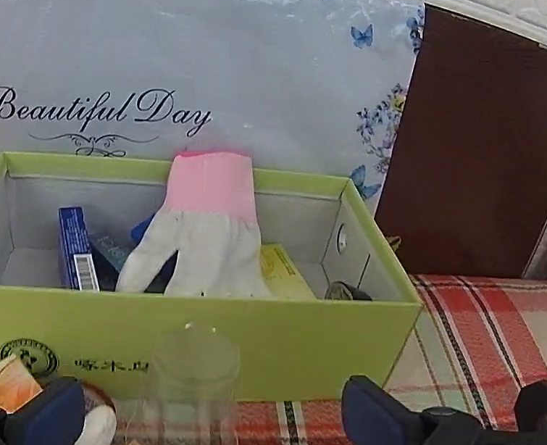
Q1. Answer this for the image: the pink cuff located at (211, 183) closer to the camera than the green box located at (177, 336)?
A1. Nope

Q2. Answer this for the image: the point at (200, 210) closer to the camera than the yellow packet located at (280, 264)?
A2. Yep

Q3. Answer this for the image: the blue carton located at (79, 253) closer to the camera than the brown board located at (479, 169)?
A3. Yep

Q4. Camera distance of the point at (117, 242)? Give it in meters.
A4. Roughly 0.387 meters

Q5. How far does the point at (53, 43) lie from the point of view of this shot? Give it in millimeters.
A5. Roughly 340 millimeters

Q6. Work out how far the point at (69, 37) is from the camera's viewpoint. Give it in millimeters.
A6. Roughly 340 millimeters

